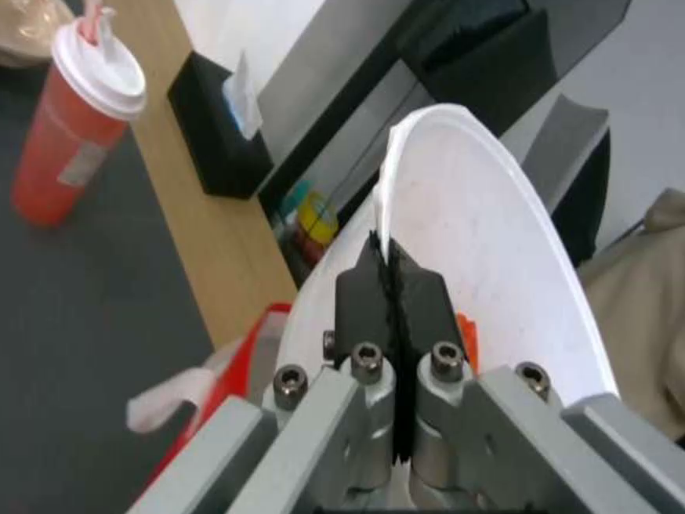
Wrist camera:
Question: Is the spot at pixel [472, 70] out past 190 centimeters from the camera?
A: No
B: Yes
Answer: A

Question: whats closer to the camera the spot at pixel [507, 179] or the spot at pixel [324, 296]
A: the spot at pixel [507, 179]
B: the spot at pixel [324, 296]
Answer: B

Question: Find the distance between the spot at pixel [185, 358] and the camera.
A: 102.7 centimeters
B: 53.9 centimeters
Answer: B

